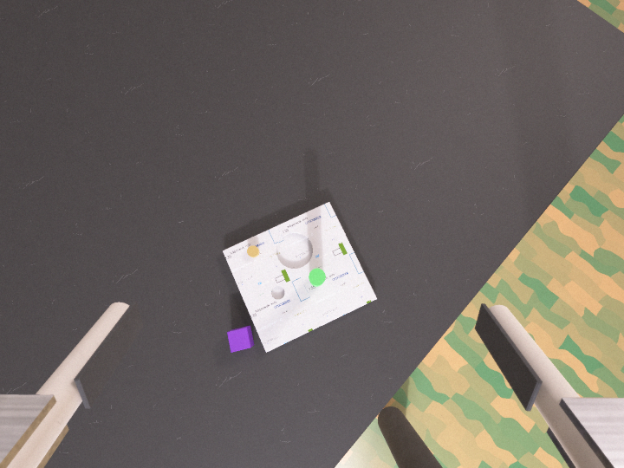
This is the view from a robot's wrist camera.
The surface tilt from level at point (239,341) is 0 deg.
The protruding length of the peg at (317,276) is 63 mm.
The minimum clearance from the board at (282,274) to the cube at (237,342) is 6 mm.
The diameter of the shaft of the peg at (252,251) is 13 mm.
